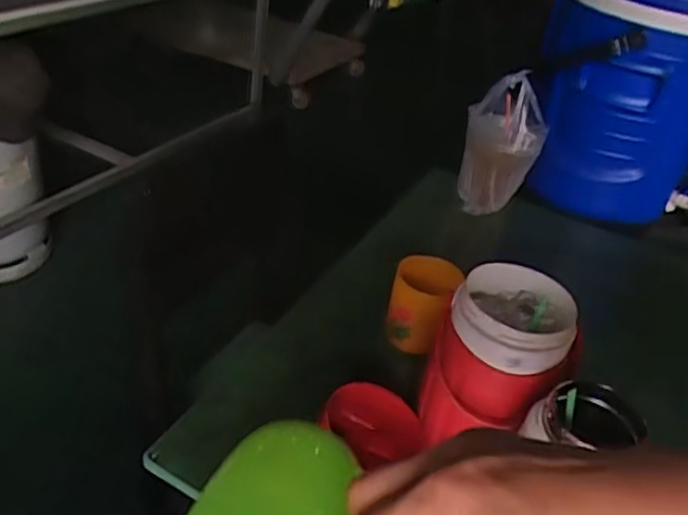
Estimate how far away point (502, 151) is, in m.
1.013
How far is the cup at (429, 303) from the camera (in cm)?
79.5
